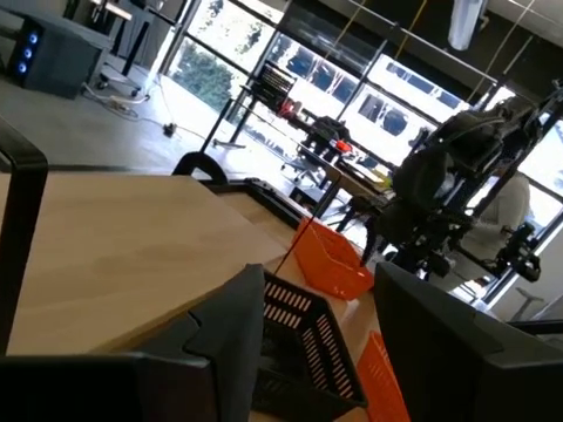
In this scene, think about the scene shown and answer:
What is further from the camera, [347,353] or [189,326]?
[347,353]

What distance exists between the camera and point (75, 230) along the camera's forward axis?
325 millimetres

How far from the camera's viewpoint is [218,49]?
3975 mm

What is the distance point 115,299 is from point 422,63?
12.958 feet

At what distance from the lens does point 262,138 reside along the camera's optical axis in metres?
3.847

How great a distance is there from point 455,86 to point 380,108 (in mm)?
726

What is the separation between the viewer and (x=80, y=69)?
3.260 metres

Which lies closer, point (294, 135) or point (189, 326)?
point (189, 326)

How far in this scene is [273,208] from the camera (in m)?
0.814

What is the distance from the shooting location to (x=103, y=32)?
11.202 ft

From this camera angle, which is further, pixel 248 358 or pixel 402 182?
pixel 402 182

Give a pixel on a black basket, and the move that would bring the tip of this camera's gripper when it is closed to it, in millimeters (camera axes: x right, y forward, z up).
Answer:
[304,334], offset (16, 330, -124)

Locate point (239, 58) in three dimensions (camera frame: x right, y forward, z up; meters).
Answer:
(-0.430, 3.926, 1.578)

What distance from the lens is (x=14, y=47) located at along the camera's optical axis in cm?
295.7

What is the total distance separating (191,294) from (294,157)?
345.6cm

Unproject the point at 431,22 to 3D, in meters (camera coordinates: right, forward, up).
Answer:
(1.416, 3.580, 1.783)

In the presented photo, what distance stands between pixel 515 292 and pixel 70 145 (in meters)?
3.739

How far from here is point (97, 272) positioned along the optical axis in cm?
29.6
